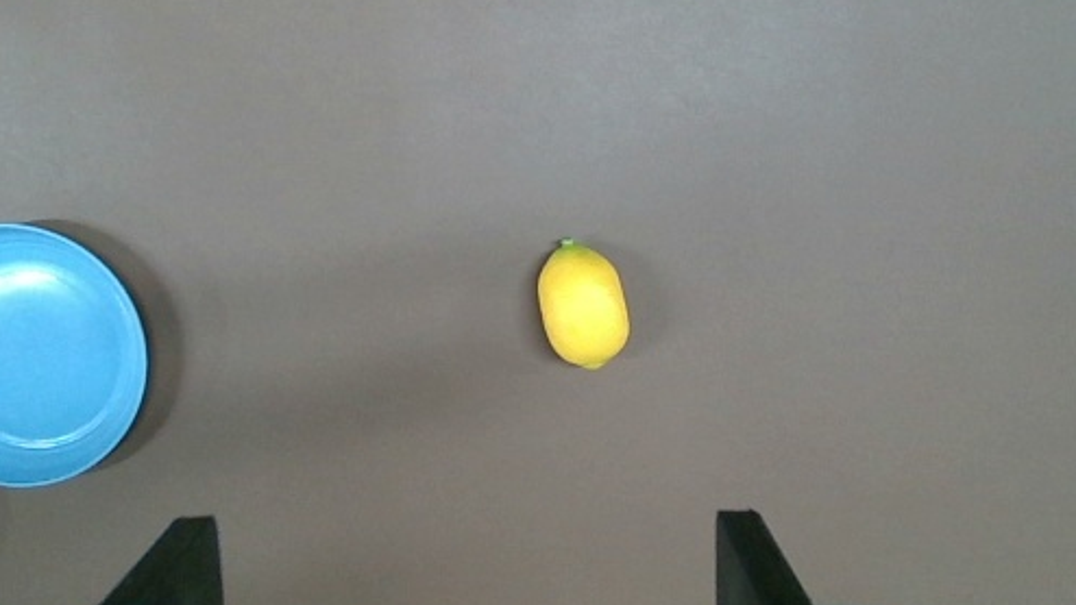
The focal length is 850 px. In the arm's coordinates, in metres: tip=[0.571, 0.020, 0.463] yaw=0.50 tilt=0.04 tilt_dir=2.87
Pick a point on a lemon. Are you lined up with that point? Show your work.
Lemon: at (580, 290)
Going straight down, the gripper lands at: (524, 245)
Error right in the image ≈ 0.038 m
Error up in the image ≈ -0.026 m
Image right, in the arm's axes = (cos(yaw), sin(yaw)) = (cos(0.50), sin(0.50)) = (0.878, 0.479)
Image up, in the arm's axes = (-sin(yaw), cos(yaw)) = (-0.479, 0.878)
Move = error right × image right + error up × image up = 0.038 × (0.878, 0.479) + (-0.026) × (-0.479, 0.878) = (0.046, -0.005) m
Goal = tip + move = (0.571, 0.020) + (0.046, -0.005) = (0.617, 0.015) m
Distance to move = √(0.046² + (-0.005)²) = 0.046 m
Lined up (within 0.02 m)? 0.046 ≥ 0.02, so no
